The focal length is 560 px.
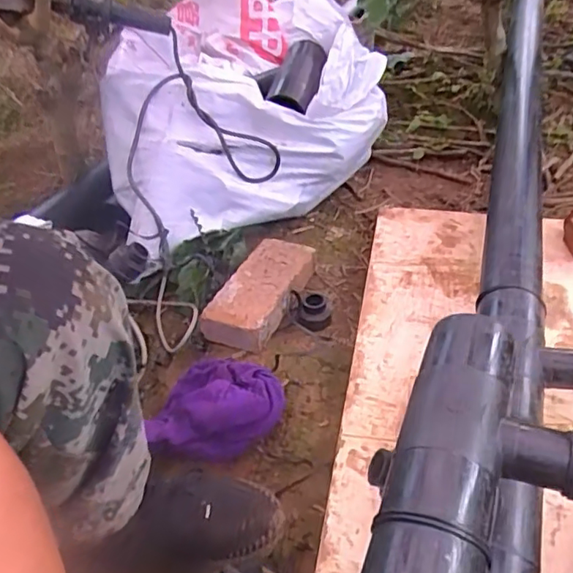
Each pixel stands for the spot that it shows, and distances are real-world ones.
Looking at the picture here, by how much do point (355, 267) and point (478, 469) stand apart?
0.643 m

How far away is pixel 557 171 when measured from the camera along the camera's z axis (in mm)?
1240

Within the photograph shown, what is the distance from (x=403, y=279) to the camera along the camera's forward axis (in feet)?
3.213

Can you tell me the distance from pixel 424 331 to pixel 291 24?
702 mm

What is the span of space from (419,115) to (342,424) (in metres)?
0.992

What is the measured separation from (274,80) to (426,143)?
0.451m

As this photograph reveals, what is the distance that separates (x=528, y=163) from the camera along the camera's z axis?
1246 millimetres

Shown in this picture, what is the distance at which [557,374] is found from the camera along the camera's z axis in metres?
0.678

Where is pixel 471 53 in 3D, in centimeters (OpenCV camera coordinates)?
(60.8, -76.6, 179.0)

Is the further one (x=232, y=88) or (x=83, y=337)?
(x=232, y=88)

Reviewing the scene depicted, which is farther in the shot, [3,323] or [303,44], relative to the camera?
[303,44]

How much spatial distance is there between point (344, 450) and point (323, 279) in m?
0.378

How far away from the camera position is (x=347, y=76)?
1.039 metres

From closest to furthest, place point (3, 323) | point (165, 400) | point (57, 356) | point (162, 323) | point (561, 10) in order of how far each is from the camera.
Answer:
point (3, 323) → point (57, 356) → point (165, 400) → point (162, 323) → point (561, 10)

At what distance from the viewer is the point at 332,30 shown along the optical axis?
1.067 meters

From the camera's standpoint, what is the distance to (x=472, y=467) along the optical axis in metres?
0.441

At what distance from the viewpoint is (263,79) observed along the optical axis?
1.117 meters

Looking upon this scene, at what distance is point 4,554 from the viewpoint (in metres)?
0.301

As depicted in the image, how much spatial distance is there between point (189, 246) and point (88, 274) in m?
0.654

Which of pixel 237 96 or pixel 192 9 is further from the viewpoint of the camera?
pixel 192 9

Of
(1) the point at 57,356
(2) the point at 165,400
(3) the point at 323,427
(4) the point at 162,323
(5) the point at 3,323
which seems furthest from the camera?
(4) the point at 162,323

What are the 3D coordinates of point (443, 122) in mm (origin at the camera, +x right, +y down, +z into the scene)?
(410, -429, 1435)

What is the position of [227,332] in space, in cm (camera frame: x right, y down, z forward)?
(-9.4, 7.3, 90.4)
